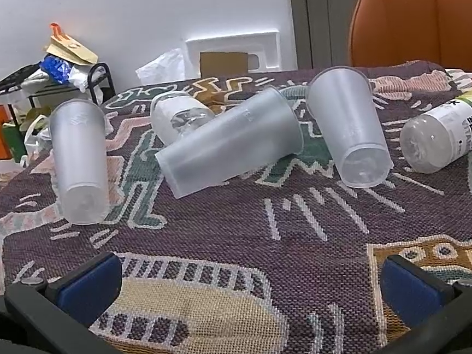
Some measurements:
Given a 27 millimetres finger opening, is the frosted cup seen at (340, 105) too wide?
Yes.

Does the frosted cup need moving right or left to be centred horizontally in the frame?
Left.

